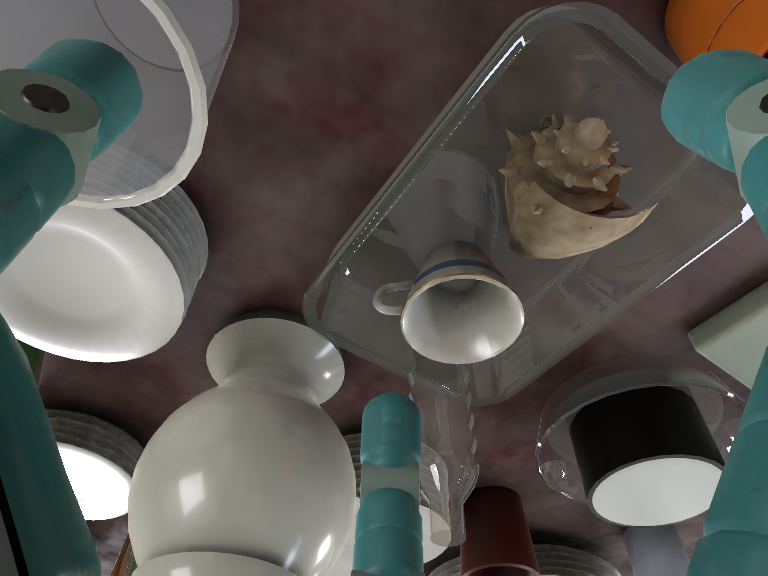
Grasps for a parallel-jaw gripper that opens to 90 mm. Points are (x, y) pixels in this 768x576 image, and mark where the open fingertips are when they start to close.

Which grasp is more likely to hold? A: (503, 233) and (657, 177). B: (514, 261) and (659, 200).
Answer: A

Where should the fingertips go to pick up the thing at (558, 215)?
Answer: [[492, 223], [647, 164]]

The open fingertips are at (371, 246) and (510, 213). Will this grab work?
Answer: No

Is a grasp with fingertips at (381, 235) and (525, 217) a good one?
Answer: No

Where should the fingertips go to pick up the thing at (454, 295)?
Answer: [[394, 293], [524, 279]]

